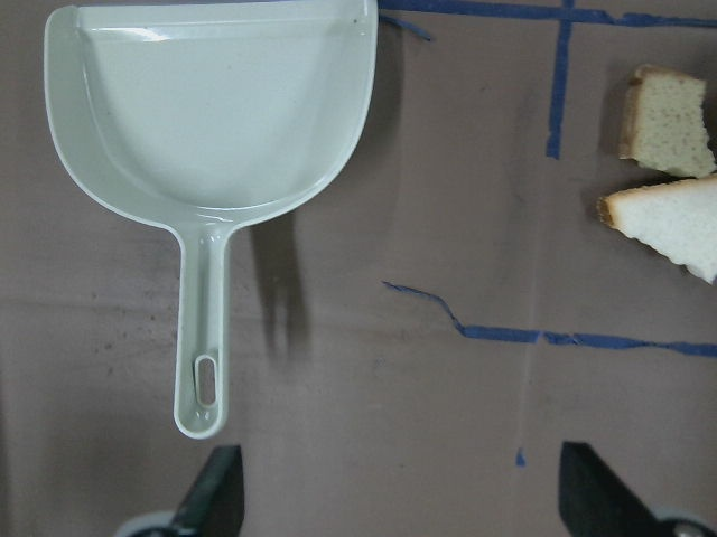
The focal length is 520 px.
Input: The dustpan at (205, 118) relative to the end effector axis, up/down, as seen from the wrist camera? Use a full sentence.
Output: The vertical component of the dustpan at (205, 118)'s offset from the gripper axis, in the wrist image, is 0.144 m up.
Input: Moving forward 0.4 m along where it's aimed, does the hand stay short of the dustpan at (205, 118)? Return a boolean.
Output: False
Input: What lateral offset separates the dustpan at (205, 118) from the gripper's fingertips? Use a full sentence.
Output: The TCP must translate sideways to align with the dustpan at (205, 118), by 0.128 m to the left.
